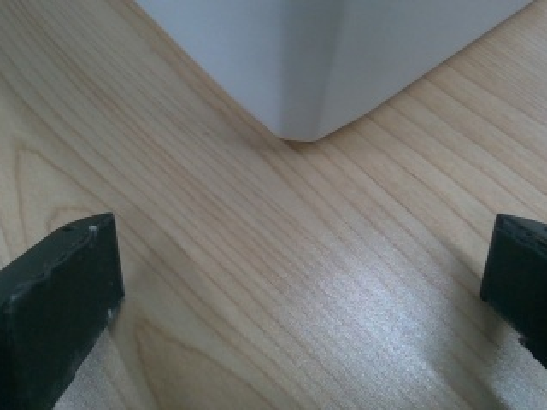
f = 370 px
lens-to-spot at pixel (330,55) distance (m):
0.083
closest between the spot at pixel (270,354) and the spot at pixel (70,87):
spot at pixel (270,354)
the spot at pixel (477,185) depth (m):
0.113
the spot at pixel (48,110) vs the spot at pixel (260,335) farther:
spot at pixel (48,110)
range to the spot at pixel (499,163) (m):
0.116
